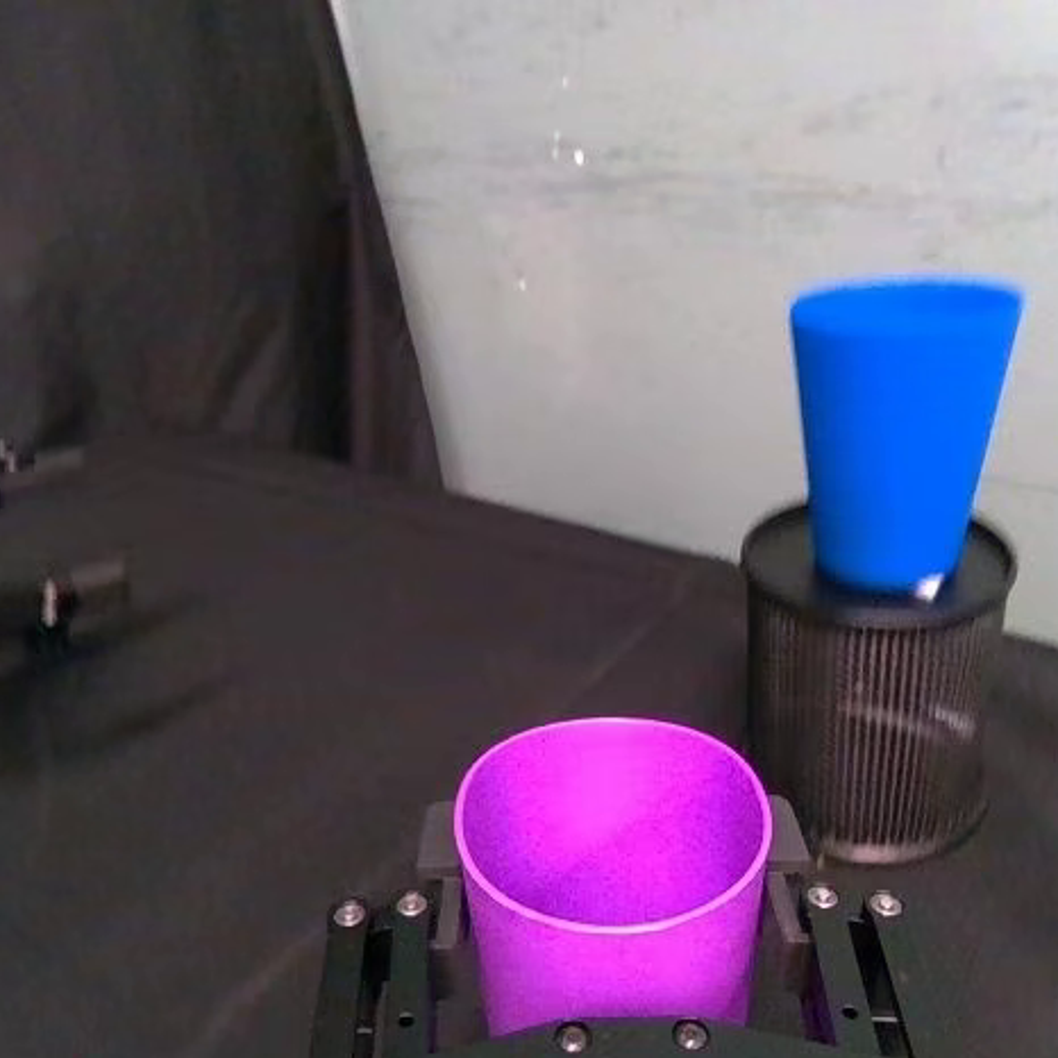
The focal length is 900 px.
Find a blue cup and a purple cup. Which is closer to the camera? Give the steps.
Blue cup: pixel (900, 357), depth: about 23.2 cm
Purple cup: pixel (614, 838), depth: about 16.7 cm
Compare the depths: 16.7 < 23.2
Answer: purple cup
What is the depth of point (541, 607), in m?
0.470
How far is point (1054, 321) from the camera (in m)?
0.576
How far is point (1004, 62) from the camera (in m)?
0.534
